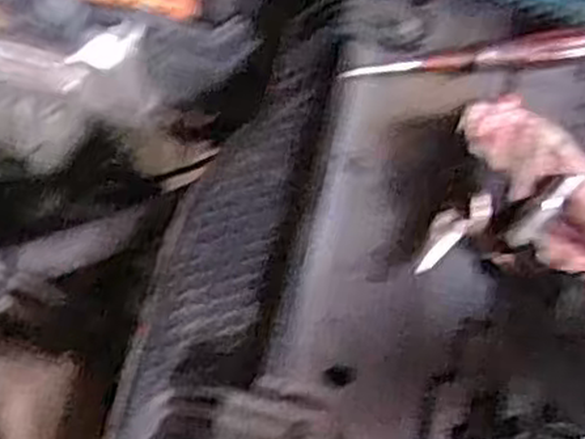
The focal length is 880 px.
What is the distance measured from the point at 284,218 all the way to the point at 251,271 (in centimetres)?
4.4

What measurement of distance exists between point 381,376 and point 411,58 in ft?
0.75

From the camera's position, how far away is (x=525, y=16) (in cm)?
65.2

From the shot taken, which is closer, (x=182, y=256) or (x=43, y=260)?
(x=182, y=256)

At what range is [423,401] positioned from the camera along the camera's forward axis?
53.7 cm

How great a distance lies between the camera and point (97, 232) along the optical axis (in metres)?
0.78

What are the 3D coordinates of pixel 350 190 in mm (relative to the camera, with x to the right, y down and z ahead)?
(39, -19, 587)

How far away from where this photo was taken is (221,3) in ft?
2.29

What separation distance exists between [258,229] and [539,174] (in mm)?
194

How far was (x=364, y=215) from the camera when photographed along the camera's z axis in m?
0.58

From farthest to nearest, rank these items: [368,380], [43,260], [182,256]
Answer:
[43,260]
[182,256]
[368,380]

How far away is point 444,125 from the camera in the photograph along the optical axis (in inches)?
23.64

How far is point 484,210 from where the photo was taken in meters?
0.57

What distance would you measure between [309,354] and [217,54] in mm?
297

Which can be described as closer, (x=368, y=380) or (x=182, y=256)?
(x=368, y=380)

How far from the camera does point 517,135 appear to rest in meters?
0.58

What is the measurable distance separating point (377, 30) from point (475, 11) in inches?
3.22

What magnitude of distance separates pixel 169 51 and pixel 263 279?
24.0 cm

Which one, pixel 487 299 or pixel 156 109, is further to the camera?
pixel 156 109

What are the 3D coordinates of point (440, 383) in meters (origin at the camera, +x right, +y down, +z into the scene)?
(0.092, 0.101, 0.542)

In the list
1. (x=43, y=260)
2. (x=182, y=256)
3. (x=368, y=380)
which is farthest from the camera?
(x=43, y=260)

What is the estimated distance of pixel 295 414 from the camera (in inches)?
20.46

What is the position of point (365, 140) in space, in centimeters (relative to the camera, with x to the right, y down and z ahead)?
(5.0, -5.4, 59.5)
